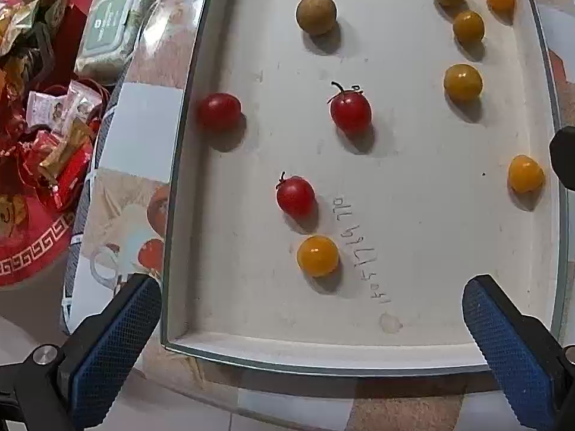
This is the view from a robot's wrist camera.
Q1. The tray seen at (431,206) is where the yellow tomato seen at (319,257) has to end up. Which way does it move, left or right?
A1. right

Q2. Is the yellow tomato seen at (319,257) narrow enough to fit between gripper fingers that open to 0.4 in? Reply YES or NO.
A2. NO

